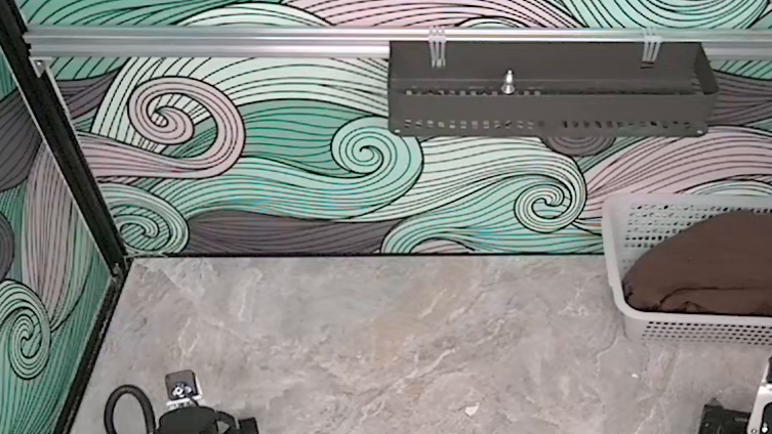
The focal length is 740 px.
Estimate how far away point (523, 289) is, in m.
1.214
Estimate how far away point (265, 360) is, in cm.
111.3
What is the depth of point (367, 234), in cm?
125.8
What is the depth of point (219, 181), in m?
1.173
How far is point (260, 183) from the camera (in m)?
1.194
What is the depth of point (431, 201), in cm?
121.5
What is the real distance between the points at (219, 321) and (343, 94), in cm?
39.6
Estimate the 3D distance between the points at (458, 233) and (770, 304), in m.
0.500
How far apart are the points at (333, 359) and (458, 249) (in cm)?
31.6
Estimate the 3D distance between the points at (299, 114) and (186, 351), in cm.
39.3
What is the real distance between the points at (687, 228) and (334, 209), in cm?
58.2
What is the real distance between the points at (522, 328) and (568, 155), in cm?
27.8
